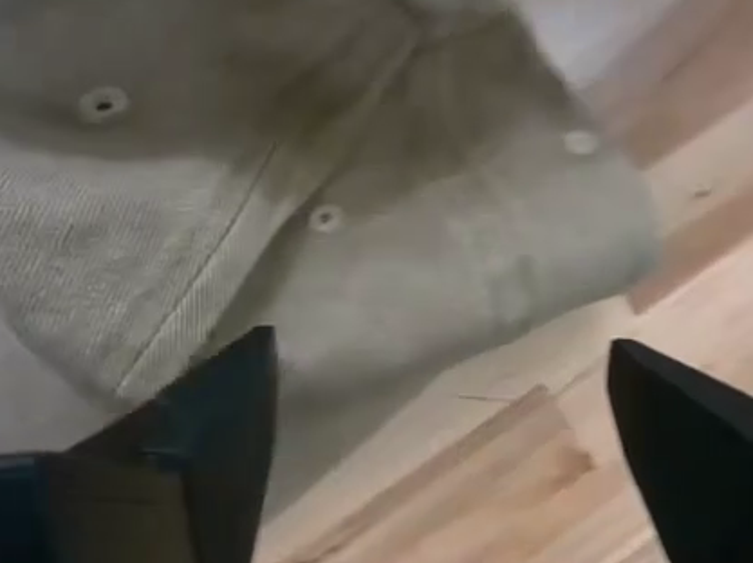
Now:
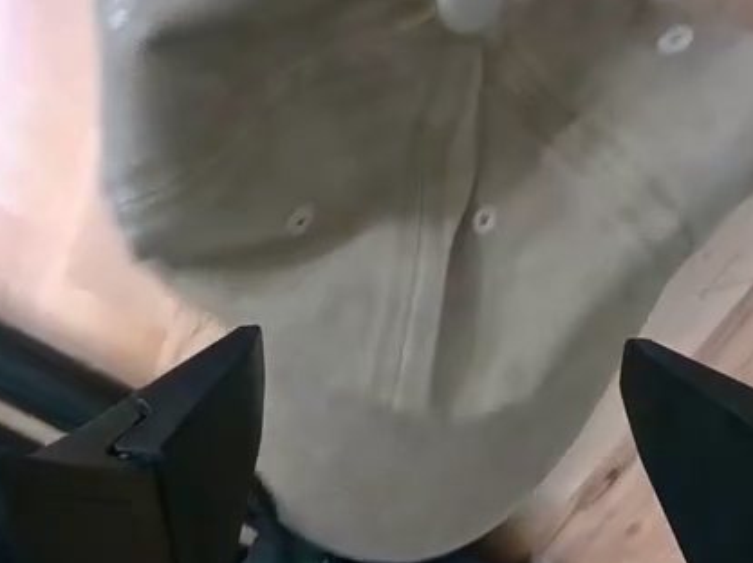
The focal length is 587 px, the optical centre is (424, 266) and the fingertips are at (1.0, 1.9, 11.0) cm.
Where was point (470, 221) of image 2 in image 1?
[308, 212]
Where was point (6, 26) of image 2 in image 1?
out of view
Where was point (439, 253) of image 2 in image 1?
[263, 228]
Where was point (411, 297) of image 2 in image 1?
[207, 260]
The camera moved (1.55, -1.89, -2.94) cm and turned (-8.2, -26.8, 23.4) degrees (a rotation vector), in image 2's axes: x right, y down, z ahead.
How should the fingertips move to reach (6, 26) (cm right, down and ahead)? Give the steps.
Match in image 1: out of view, so can't triangulate
Depth by eye ≈ 20.0 cm
Right of the camera ≈ -14.5 cm
Down from the camera ≈ -8.3 cm
Offset = (right, down, depth) - fingertips = (-14.5, -8.3, 20.0) - (1.0, 1.9, 11.0) = (-15.5, -10.2, 9.0) cm
Would the fingertips close on that exact spot? no
